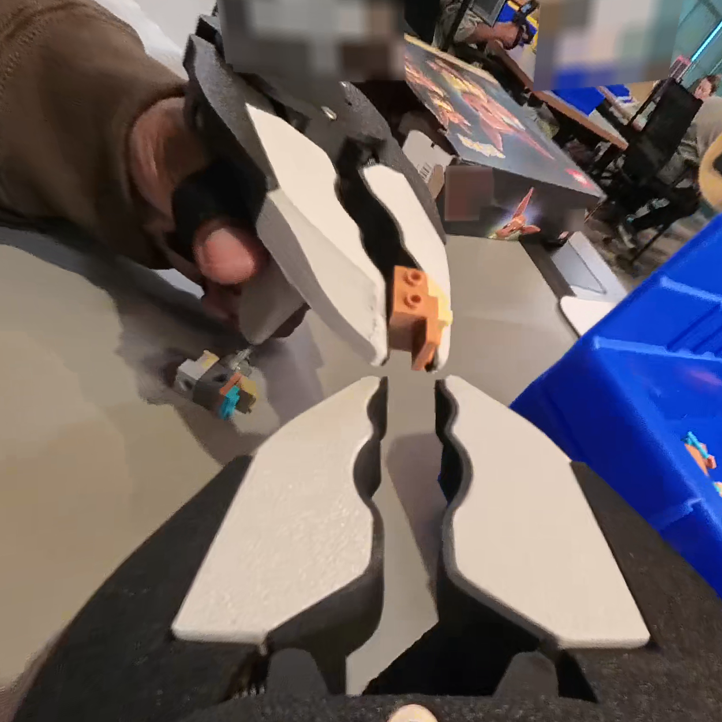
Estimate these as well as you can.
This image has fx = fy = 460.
Prompt: How far does the camera sit from the small grey-and-teal brick assembly at column 219, row 385? Measure in meters.
Response: about 0.220 m

Prompt: Please tell me the depth of the dark printed box at column 495, row 128 as seen from the camera. Measure in meters.
Response: about 0.507 m

Prompt: Estimate the camera's range to the spot at pixel column 515, row 576. Measure in meters.
Response: about 0.066 m

Prompt: Depth to the spot at pixel column 60, row 118, please. Measure in meters.
Response: about 0.219 m

Prompt: How far does the spot at pixel column 115, row 2 lie from the point of view of this shot? Measure in meters.
Response: about 0.460 m

Prompt: please estimate depth for the spot at pixel column 57, row 53
Measure in meters.
Response: about 0.216 m

